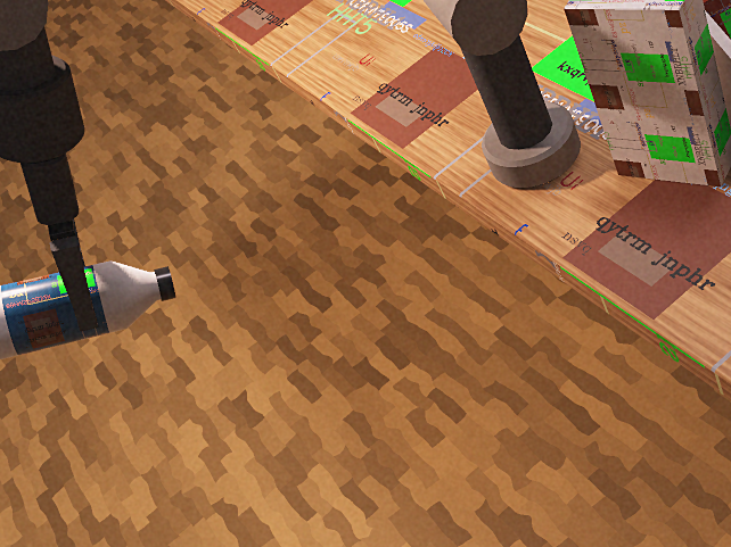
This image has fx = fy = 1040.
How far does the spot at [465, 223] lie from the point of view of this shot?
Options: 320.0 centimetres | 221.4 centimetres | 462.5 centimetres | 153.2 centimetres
221.4 centimetres

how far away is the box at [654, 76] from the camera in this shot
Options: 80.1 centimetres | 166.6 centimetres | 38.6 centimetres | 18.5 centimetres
80.1 centimetres

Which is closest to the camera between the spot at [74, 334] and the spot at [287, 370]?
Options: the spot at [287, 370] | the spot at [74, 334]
the spot at [74, 334]

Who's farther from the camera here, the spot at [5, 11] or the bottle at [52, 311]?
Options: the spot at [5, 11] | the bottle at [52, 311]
the bottle at [52, 311]

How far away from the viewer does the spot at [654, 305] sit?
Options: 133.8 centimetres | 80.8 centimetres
80.8 centimetres

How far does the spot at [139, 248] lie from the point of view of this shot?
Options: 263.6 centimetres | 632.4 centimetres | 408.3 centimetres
263.6 centimetres

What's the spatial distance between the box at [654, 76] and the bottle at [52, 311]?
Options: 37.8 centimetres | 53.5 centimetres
53.5 centimetres

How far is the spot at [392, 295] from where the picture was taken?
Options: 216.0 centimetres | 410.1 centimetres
216.0 centimetres

